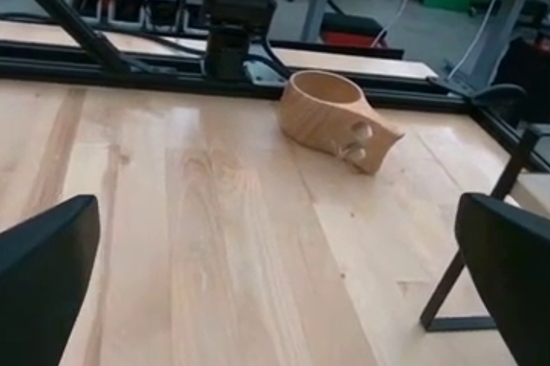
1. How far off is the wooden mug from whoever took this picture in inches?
I'd estimate 21.2 in.
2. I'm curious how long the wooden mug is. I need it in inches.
Probably 5.1 in.
